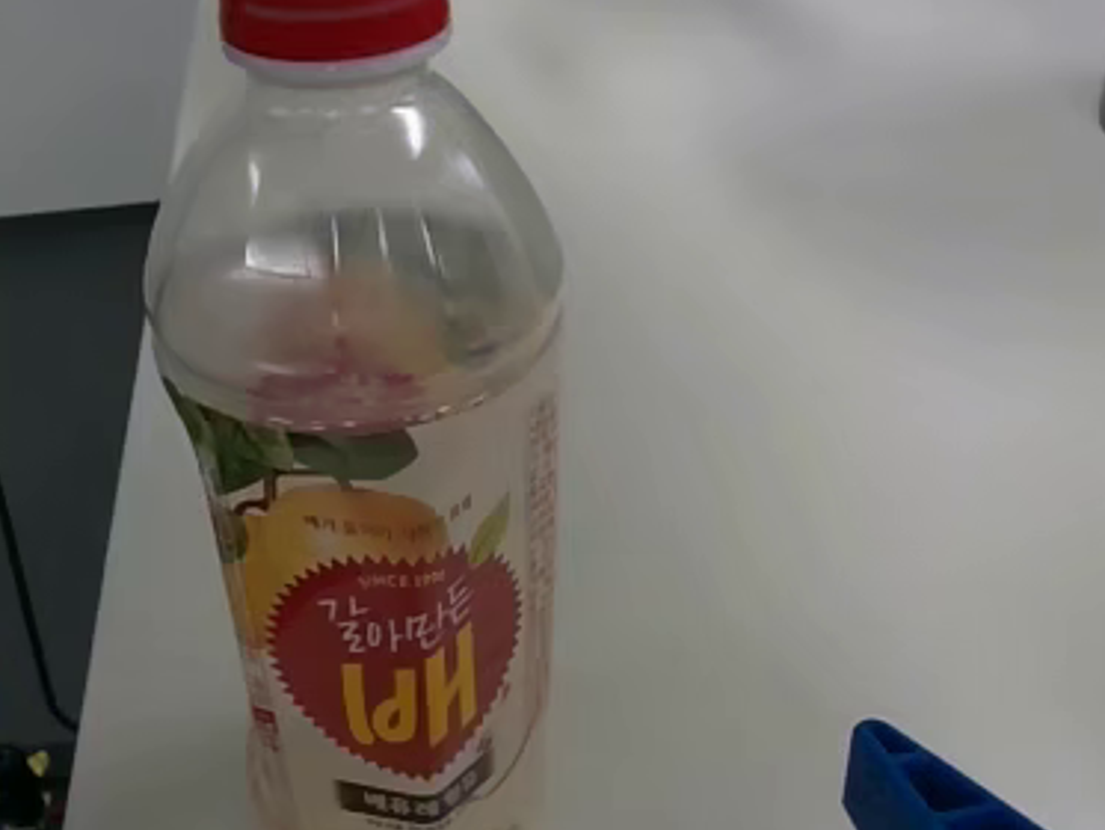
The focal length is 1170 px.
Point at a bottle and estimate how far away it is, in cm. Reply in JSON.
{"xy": [359, 324], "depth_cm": 16.3}
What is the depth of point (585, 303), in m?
0.447
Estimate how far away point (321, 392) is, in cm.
16.6
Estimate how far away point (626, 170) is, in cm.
53.6
